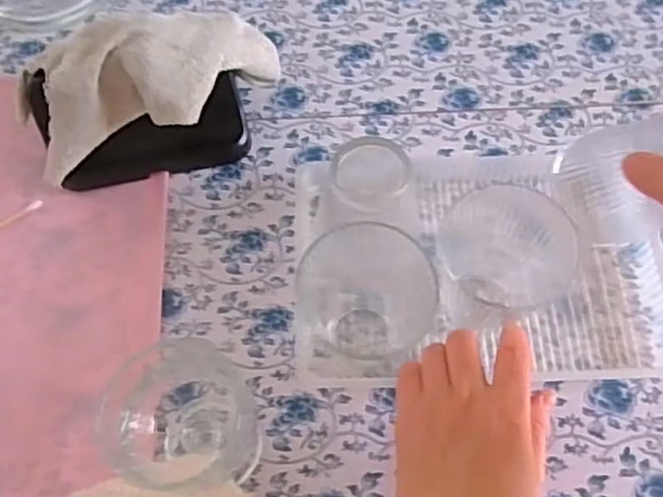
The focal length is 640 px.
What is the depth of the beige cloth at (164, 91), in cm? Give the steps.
Endpoints: (19, 115), (281, 65)
Physical span: about 17.6 cm
Span in pixels = sqrt((281 - 19)^2 + (115 - 65)^2) = 267 px
Depth = focal length * physical span / span in pixels = 640 * 17.6 / 267 = 42.2 cm
